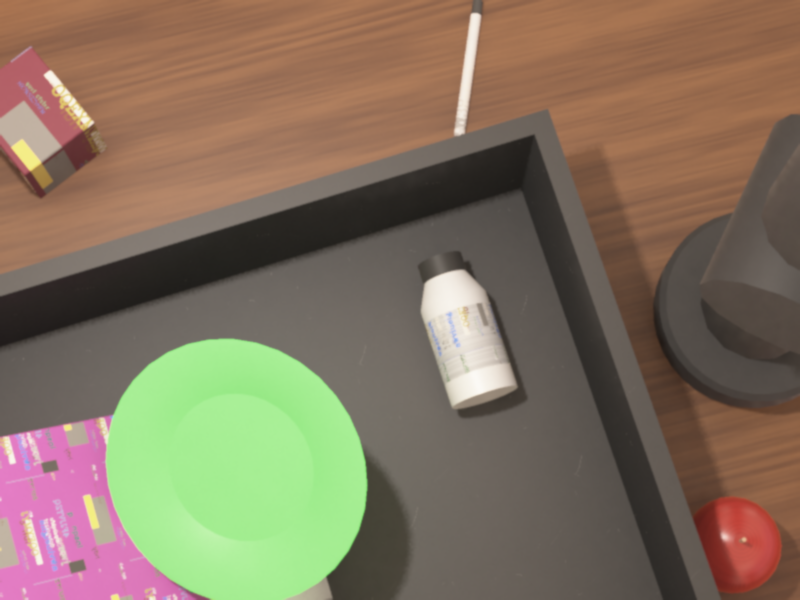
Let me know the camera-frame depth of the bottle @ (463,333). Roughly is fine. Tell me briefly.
1118mm from the camera.
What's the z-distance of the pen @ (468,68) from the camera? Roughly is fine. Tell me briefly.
Roughly 1199mm from the viewpoint.
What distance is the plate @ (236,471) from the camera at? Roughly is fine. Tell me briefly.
That's 1047mm.
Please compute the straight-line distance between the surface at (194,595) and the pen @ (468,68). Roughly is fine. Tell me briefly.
It's about 400mm.
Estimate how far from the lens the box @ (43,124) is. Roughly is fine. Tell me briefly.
The camera is 1138mm from the box @ (43,124).
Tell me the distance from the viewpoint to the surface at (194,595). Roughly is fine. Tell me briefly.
1069mm from the camera.
